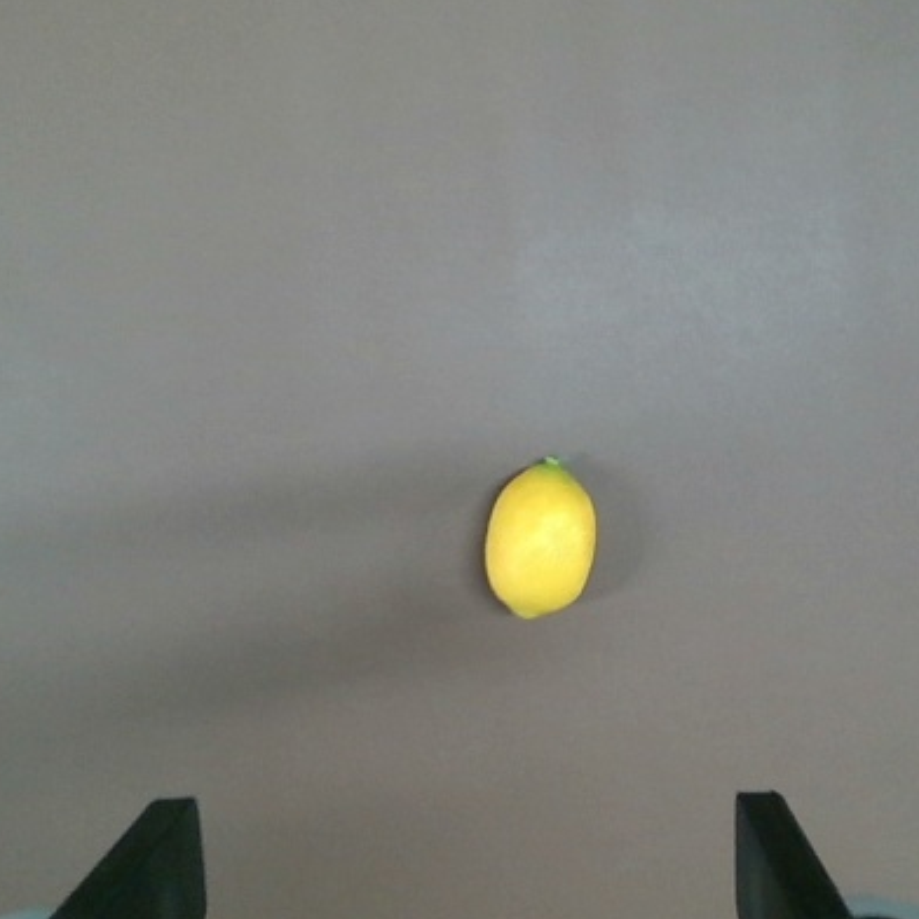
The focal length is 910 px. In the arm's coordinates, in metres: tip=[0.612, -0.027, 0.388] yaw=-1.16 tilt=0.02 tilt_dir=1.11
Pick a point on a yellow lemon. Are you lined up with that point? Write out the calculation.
Yellow lemon: at (542, 526)
Where the gripper would land: (515, 524)
Gap right in the image ≈ 0.016 m
Gap up in the image ≈ -0.001 m
Image right, in the arm's axes = (cos(yaw), sin(yaw)) = (cos(-1.16), sin(-1.16)) = (0.399, -0.917)
Image up, in the arm's axes = (-sin(yaw), cos(yaw)) = (0.917, 0.399)
Move = gap right × image right + gap up × image up = 0.016 × (0.399, -0.917) + (-0.001) × (0.917, 0.399) = (0.005, -0.015) m
New position = tip + move = (0.612, -0.027) + (0.005, -0.015) = (0.617, -0.042) m
Distance to move = √(0.005² + (-0.015)²) = 0.016 m
Lined up (within 0.02 m)? 0.016 < 0.02, so yes
